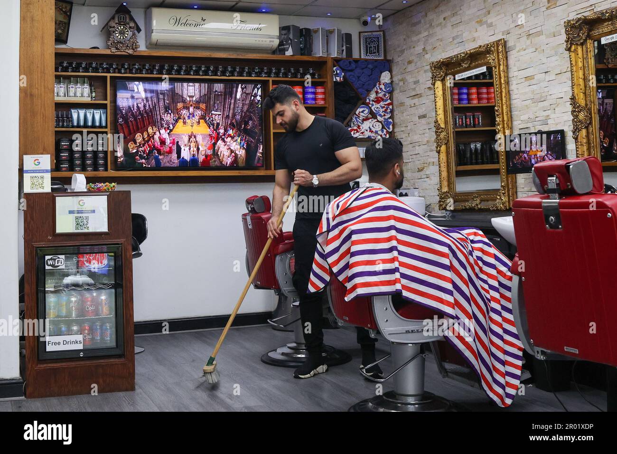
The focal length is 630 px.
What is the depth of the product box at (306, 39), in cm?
543.4
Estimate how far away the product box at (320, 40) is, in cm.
544.9
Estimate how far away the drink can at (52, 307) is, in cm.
335.0
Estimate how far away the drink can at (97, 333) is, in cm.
341.4
